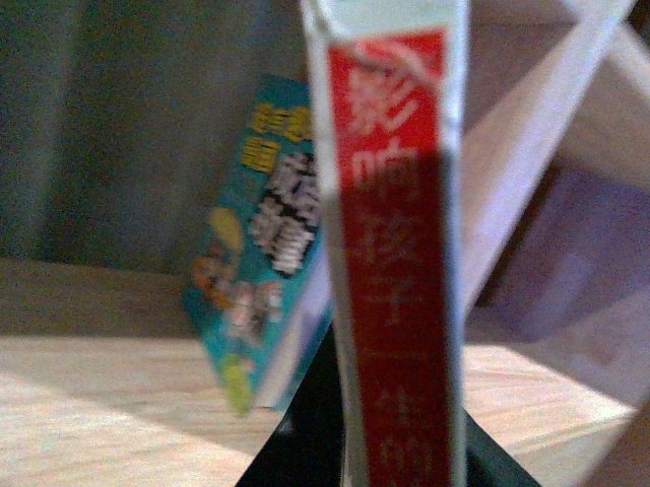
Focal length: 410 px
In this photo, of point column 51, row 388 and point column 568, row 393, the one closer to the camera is point column 51, row 388.
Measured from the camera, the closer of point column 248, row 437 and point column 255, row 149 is point column 248, row 437.
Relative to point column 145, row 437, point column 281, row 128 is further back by 5.3 centimetres.
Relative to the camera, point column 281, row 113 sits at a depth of 32.0 centimetres.
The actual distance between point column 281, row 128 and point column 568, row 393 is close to 52.3 centimetres.
